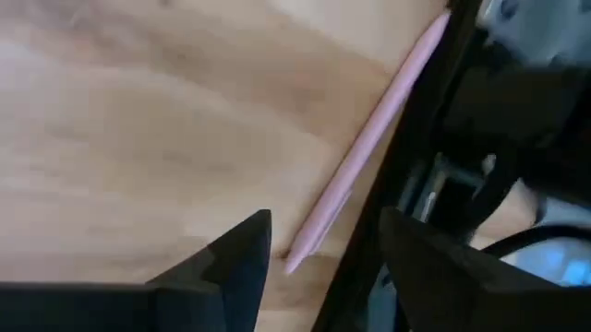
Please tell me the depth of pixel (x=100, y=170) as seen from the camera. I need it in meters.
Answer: roughly 0.104 m
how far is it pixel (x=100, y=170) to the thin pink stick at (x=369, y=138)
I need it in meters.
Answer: roughly 0.112 m
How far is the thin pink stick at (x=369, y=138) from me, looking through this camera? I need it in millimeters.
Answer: roughly 143 mm
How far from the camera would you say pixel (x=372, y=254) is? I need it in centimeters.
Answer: roughly 15.1 cm
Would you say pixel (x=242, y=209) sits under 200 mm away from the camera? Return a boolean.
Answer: true
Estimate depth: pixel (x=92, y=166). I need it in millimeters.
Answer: roughly 103 mm
